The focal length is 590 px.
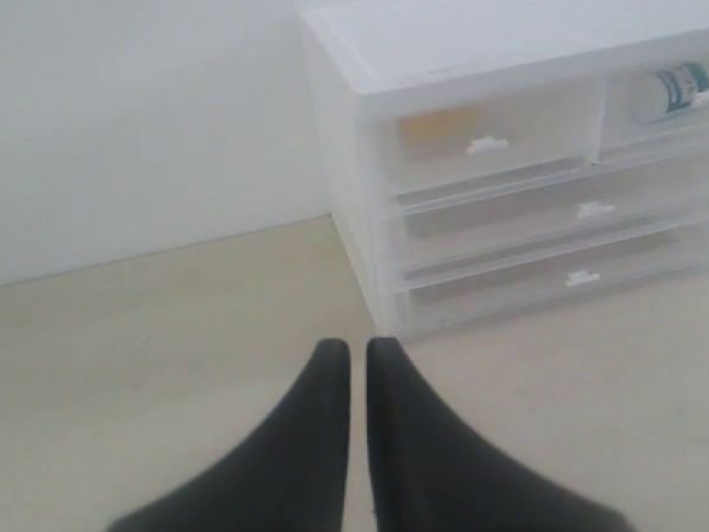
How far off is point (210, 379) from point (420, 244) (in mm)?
216

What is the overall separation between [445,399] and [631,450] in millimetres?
131

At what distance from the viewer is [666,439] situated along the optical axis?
41.4cm

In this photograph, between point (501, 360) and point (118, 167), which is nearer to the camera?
point (501, 360)

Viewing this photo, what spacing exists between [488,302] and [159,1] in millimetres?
402

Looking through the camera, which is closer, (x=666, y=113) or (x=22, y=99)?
(x=666, y=113)

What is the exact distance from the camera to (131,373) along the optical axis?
0.536 meters

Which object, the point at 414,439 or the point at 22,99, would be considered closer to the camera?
the point at 414,439

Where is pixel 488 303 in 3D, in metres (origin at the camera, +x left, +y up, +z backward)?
(-0.117, -0.033, -0.520)

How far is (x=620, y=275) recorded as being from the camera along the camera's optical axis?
1.746ft

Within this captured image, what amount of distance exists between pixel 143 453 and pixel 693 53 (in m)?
0.496

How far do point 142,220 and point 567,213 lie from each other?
1.481 ft

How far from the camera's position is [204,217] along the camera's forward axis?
0.681 meters

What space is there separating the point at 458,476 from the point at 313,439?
2.0 cm

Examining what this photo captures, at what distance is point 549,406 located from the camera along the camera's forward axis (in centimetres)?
44.9

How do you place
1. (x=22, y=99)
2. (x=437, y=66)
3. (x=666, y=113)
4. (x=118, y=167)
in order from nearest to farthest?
(x=437, y=66)
(x=666, y=113)
(x=22, y=99)
(x=118, y=167)

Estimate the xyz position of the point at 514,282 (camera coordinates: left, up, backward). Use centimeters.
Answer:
(-13.8, -1.4, -51.2)

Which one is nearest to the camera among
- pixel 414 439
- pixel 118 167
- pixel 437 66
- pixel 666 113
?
pixel 414 439

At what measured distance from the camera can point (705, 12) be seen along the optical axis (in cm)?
42.9

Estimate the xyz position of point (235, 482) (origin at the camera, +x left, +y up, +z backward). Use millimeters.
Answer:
(13, -24, -66)

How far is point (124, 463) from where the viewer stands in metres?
0.459

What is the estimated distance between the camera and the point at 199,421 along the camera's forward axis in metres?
0.482

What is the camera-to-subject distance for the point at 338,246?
654mm
